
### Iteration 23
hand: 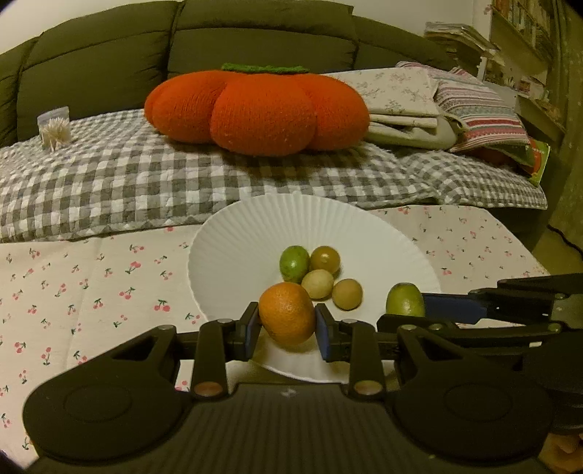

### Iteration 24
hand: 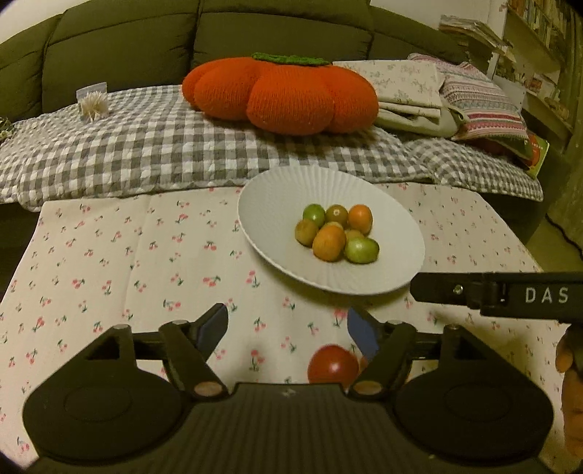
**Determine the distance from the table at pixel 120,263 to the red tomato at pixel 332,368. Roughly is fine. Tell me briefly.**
About 0.24 m.

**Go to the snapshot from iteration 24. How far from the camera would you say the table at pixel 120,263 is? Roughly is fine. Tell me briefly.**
It's about 0.25 m away.

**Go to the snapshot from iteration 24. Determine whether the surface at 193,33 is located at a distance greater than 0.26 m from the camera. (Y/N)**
Y.

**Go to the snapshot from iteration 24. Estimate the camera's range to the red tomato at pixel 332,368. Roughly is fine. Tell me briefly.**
The red tomato at pixel 332,368 sits about 0.18 m away.

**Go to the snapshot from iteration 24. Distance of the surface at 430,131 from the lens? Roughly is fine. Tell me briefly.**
The camera is 0.55 m from the surface at 430,131.

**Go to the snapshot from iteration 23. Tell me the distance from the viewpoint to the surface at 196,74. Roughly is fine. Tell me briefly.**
Around 0.32 m.

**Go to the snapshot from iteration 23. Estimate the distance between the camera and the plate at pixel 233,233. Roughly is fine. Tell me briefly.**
I'd say 0.24 m.

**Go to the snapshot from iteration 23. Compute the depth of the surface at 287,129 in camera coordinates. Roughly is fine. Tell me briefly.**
About 0.29 m.

